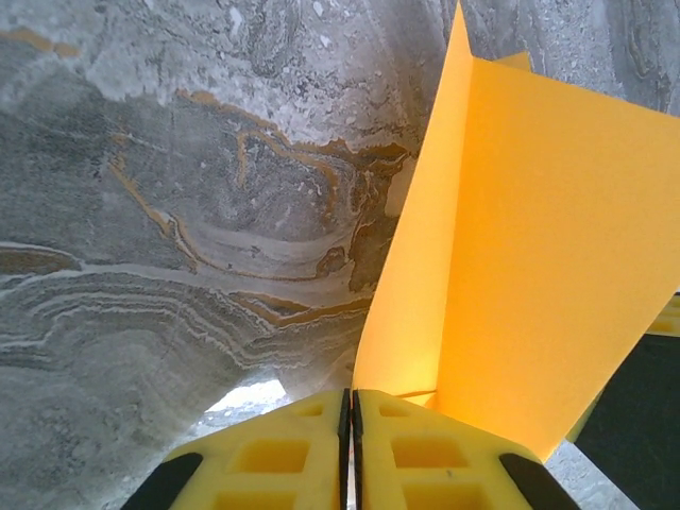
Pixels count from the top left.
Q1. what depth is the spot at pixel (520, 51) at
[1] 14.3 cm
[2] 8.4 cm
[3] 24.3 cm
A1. 1

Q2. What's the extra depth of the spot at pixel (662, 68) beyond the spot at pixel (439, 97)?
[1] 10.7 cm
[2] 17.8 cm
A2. 1

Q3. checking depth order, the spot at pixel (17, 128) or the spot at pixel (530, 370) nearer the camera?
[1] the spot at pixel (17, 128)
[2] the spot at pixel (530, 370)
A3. 1

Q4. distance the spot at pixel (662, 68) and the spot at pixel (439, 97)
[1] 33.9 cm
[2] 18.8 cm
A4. 2

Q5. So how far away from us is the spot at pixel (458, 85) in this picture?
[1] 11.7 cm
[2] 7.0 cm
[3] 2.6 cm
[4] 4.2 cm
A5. 1

